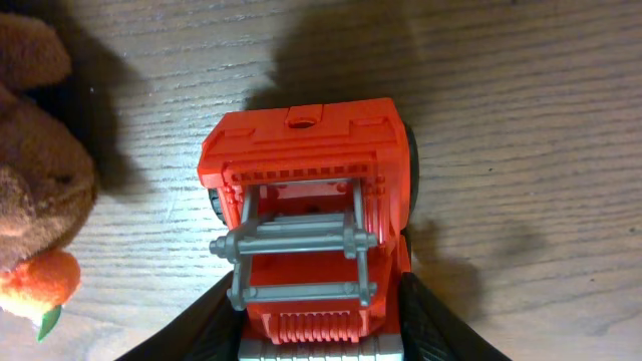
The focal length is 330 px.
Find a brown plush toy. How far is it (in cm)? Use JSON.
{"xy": [47, 178], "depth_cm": 10.3}
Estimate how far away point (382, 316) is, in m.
0.078
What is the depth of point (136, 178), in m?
0.138
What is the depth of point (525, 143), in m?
0.120
